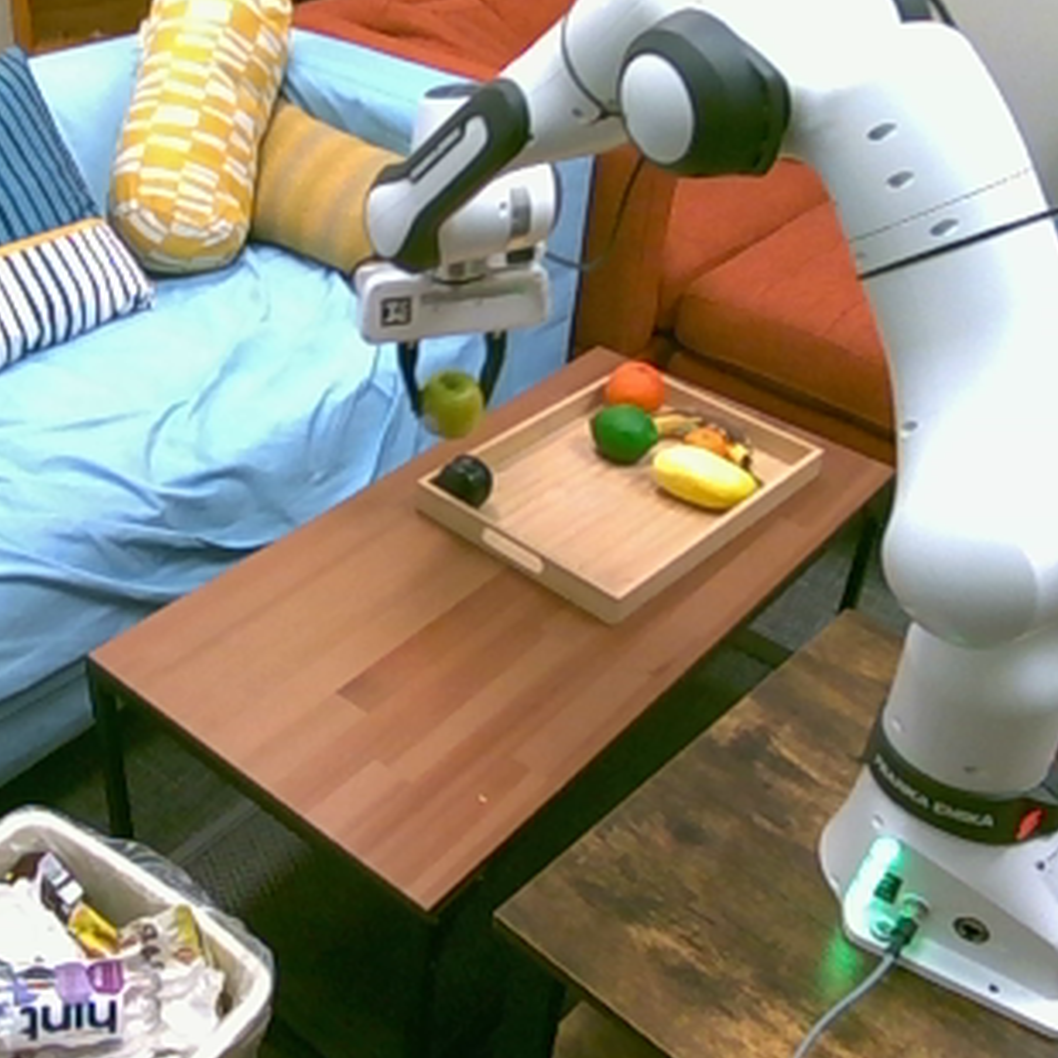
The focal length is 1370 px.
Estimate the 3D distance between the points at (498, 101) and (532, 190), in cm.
17.2
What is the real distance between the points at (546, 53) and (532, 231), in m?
0.220
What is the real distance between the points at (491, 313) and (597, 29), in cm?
44.8
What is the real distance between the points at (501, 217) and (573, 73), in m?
0.208
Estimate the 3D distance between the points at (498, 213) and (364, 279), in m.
0.200
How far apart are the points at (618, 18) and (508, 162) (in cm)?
15.0
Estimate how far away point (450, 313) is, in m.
1.384
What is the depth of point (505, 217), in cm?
120.5
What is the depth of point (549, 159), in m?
1.066
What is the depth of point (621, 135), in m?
1.035
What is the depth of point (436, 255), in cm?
118.7
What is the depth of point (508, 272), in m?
1.360
